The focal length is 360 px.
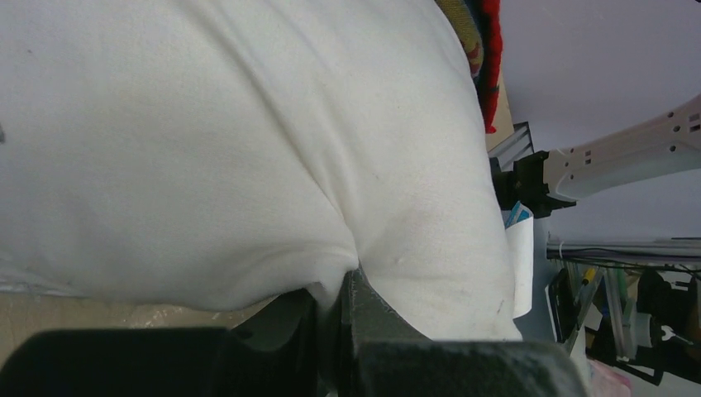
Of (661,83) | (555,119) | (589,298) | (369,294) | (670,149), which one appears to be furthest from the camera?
(589,298)

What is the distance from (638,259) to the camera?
725mm

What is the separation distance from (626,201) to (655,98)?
0.204 meters

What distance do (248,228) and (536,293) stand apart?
804mm

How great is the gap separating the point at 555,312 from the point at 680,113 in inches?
25.28

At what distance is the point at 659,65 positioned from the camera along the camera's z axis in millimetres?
596

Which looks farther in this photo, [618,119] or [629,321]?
[629,321]

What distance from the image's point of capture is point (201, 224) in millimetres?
121

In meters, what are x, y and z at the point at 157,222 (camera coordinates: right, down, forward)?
(-0.070, 0.007, 0.124)

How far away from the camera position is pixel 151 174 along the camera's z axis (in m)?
0.121

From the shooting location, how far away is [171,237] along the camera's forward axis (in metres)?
0.124

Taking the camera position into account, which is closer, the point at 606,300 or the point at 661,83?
the point at 661,83

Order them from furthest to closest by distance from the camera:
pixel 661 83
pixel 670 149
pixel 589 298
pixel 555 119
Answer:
1. pixel 589 298
2. pixel 555 119
3. pixel 661 83
4. pixel 670 149

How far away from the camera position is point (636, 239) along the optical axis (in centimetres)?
72.3

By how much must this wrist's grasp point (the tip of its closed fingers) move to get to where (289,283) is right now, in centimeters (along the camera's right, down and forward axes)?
(-1.3, 0.1, -3.8)

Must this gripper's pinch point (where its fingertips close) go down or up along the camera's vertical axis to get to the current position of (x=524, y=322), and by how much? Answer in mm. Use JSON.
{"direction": "down", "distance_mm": 223}

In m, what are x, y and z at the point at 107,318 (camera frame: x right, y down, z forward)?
(-0.172, 0.080, 0.243)

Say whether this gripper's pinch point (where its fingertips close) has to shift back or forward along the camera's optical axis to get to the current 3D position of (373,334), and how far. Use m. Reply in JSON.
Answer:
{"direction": "back", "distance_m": 0.115}

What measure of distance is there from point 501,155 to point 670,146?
35.9 cm

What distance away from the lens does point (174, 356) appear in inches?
1.25

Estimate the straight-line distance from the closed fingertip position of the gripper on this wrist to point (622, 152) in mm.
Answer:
376

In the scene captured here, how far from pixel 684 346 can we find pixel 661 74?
3.402 ft

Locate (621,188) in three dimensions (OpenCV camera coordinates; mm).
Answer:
(531, -26, 704)

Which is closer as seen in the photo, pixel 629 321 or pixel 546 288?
pixel 546 288

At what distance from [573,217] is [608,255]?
0.352 ft

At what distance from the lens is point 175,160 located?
0.397ft

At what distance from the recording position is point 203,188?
121 millimetres
